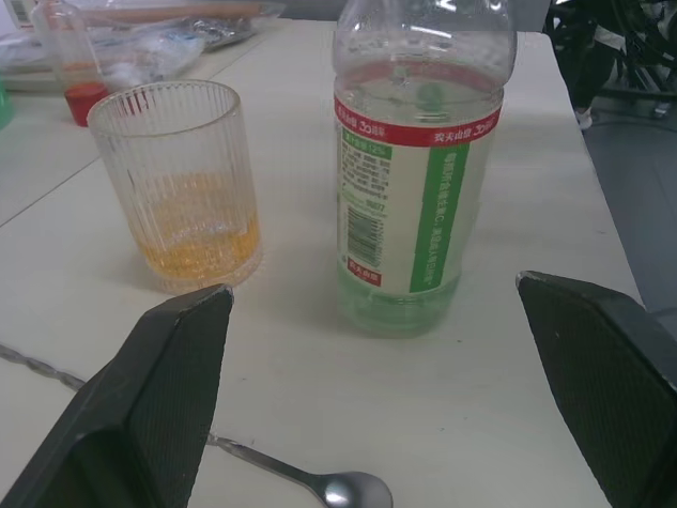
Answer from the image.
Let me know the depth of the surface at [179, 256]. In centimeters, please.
Around 21.5 centimeters.
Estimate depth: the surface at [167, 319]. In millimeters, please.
Around 72 millimeters.
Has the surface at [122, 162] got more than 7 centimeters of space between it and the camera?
Yes.
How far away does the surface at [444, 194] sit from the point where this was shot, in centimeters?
Around 16.0 centimeters.
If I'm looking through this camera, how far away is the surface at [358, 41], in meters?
Around 0.145 meters.
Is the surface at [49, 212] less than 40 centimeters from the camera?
Yes.
